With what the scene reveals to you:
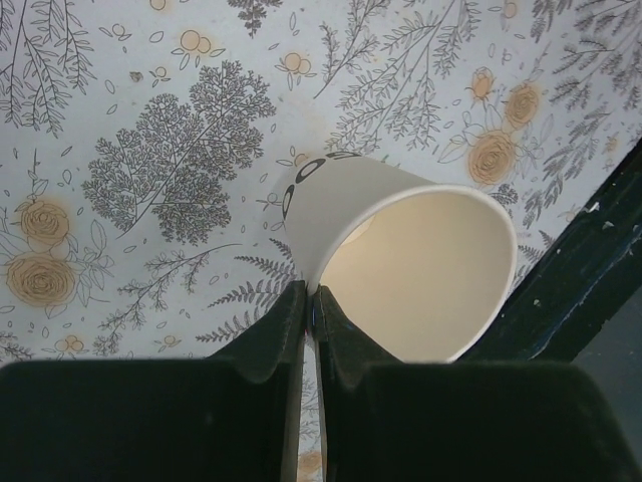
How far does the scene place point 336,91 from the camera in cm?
25.1

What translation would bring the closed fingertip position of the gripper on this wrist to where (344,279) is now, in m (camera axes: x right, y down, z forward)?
(0.019, 0.001, 0.067)

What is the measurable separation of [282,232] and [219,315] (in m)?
0.080

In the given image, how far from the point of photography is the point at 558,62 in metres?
0.278

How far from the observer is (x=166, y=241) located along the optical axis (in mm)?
263

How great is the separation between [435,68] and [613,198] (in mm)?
215

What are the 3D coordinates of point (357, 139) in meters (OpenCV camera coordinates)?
(0.030, -0.071, 0.266)

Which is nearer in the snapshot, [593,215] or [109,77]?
[109,77]

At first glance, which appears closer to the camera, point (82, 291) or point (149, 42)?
point (149, 42)

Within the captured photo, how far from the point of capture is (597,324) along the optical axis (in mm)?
399

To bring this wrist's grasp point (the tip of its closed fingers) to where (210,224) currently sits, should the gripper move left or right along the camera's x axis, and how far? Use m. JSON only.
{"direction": "left", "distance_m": 0.068}

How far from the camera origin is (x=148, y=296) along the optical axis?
275 millimetres

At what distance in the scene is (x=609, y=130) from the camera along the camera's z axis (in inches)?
12.22

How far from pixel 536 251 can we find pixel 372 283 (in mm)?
207

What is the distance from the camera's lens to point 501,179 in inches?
12.00

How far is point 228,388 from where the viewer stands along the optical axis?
0.041m

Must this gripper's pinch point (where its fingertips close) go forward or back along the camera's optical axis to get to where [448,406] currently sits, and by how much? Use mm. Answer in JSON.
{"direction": "back", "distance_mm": 118}

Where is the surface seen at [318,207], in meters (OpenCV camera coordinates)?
(0.002, -0.016, 0.170)

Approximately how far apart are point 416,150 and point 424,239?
0.106 m

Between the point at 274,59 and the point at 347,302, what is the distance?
0.150 meters

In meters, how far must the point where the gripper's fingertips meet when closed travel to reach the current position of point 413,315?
0.069

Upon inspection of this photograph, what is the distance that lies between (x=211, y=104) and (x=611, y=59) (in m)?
0.291

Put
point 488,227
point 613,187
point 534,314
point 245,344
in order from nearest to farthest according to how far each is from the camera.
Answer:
point 245,344 < point 488,227 < point 613,187 < point 534,314

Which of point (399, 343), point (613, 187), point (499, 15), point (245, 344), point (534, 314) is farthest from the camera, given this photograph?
point (534, 314)

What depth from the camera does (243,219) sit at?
0.269 metres

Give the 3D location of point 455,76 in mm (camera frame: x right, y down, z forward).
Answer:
(97, -114, 265)

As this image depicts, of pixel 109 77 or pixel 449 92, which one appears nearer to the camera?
pixel 109 77
